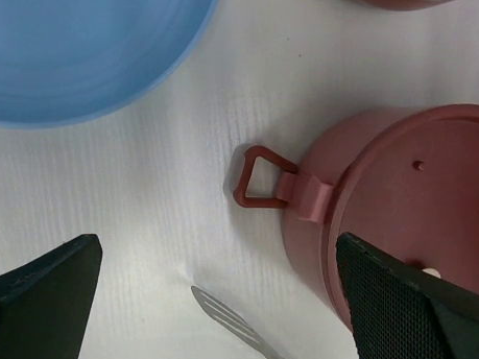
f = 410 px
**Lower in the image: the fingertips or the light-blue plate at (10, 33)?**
The fingertips

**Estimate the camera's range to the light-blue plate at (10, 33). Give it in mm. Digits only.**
203

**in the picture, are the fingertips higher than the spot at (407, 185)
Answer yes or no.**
No

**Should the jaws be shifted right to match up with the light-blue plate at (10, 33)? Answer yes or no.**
No

